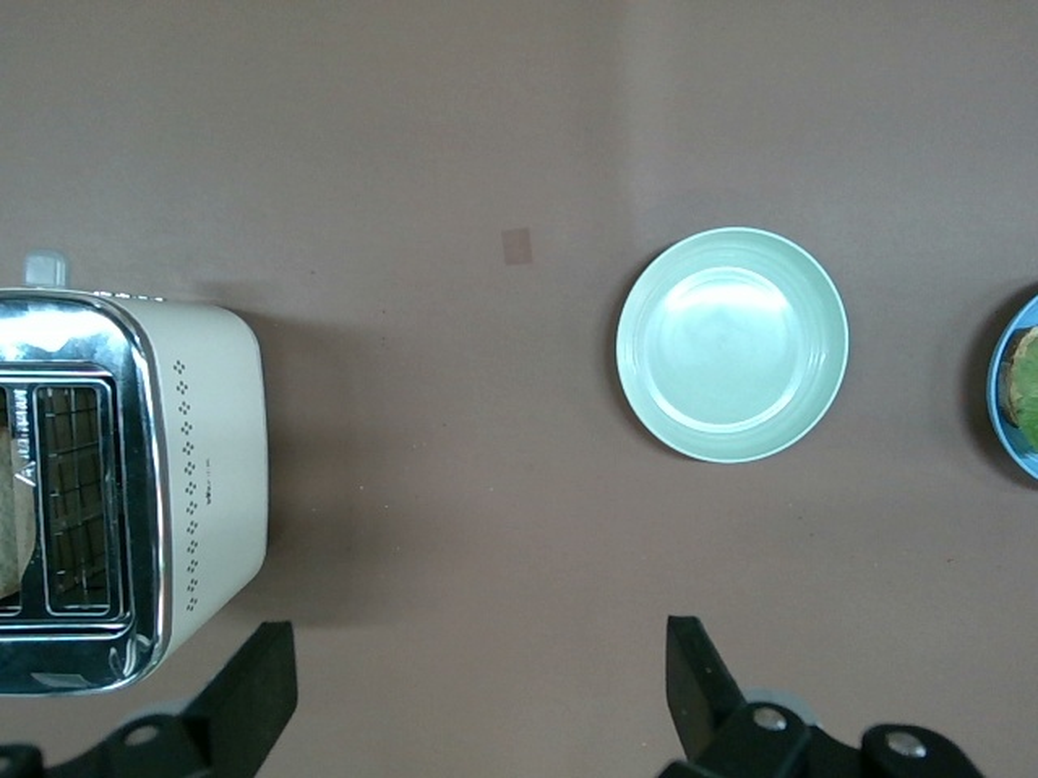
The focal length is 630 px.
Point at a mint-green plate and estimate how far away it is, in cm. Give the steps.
Position in the image: (733, 339)
Edge pixels: (732, 227), (732, 461)
Span in pixels = 461 − 227 = 234 px
Real span ≈ 19.8 cm
Depth = focal length × real span / span in pixels = 630 × 19.8 / 234 = 53.3 cm
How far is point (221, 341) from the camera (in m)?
0.463
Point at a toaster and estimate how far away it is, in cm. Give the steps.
Position in the image: (135, 420)
Edge pixels: (133, 295), (133, 681)
Span in pixels = 681 − 295 = 386 px
Real span ≈ 24.1 cm
Depth = focal length × real span / span in pixels = 630 × 24.1 / 386 = 39.3 cm
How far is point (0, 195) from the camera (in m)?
0.526
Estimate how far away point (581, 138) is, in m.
0.532
